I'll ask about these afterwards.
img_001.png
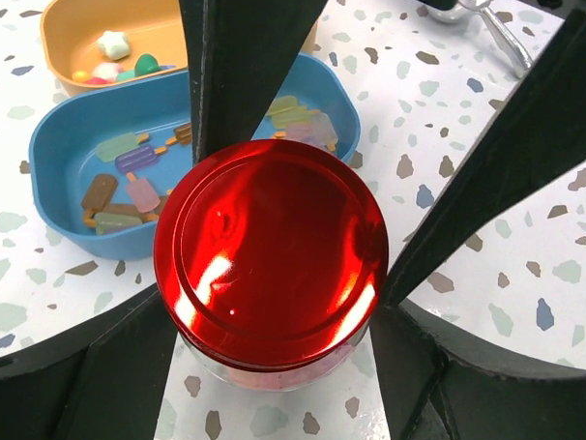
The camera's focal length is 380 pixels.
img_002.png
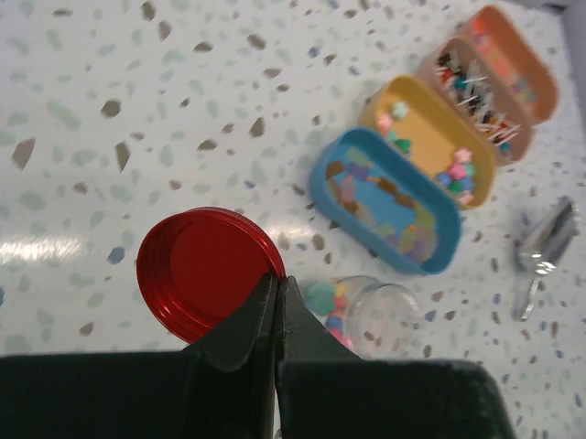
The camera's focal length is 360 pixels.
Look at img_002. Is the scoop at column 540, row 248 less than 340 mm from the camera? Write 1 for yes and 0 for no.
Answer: 0
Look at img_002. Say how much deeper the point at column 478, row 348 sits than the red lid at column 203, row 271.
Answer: about 304 mm
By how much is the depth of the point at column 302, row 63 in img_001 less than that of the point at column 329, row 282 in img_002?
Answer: 98 mm
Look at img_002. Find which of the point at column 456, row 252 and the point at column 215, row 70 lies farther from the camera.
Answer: the point at column 456, row 252
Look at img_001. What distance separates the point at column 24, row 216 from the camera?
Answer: about 240 mm
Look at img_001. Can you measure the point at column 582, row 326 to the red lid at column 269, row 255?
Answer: about 231 mm
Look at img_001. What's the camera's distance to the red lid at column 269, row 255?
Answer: about 98 mm
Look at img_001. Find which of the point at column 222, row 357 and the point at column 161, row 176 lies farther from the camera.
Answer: the point at column 161, row 176
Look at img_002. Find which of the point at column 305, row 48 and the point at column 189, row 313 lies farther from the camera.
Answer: the point at column 305, row 48
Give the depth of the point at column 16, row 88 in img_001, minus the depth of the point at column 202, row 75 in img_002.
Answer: -83 mm
